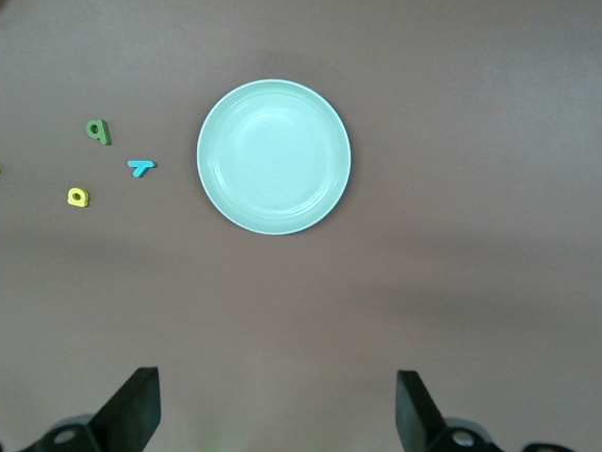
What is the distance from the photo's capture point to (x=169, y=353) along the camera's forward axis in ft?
2.052

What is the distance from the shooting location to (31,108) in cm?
54.7

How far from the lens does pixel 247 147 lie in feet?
1.774

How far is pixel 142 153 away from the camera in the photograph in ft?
1.821

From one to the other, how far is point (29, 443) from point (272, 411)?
0.419 m

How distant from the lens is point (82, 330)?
623 mm

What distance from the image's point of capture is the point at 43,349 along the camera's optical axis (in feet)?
2.079

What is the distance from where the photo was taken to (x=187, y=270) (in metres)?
0.592

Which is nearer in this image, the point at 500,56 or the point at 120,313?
the point at 500,56

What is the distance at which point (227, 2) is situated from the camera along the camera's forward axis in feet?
1.658

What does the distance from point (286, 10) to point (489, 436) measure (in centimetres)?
69.9

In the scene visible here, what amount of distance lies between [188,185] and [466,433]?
1.682 feet

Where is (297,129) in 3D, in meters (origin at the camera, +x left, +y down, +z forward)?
(0.004, -0.126, 0.531)

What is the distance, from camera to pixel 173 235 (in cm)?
58.0

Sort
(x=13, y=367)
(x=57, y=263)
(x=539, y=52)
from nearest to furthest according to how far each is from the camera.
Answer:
(x=539, y=52) → (x=57, y=263) → (x=13, y=367)

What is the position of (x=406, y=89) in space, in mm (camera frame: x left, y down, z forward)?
(-136, -176, 519)

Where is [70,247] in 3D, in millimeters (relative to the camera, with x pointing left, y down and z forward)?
(337, 32, 592)

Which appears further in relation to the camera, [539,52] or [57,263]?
[57,263]

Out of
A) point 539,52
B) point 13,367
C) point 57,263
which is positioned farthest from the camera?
point 13,367

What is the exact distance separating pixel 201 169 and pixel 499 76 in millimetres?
402

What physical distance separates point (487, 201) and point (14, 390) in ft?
2.591

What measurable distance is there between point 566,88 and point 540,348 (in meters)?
0.372

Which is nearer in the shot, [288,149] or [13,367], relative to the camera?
[288,149]
